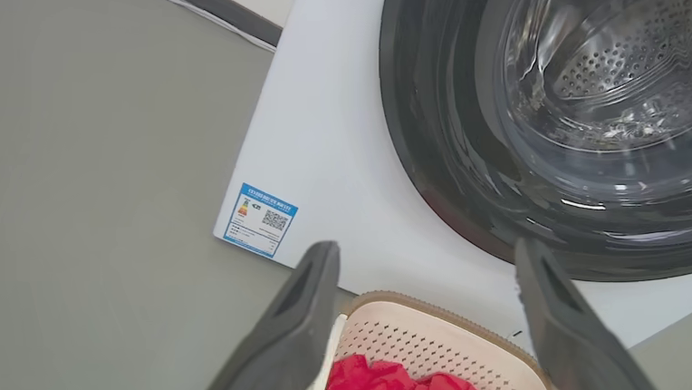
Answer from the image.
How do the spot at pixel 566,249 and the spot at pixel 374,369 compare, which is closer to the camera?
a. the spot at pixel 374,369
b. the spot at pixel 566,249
b
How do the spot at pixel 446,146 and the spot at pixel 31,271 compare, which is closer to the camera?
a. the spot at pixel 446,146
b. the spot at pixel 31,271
a
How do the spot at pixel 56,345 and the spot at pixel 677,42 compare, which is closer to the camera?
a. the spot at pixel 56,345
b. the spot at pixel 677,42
b
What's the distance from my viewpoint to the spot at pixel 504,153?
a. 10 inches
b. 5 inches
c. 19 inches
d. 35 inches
c
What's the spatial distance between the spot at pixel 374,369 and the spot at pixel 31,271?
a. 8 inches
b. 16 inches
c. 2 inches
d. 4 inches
b
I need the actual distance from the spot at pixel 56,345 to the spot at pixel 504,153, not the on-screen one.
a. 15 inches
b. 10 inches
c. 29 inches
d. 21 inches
d
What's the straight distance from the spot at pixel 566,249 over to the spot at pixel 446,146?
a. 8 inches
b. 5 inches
a
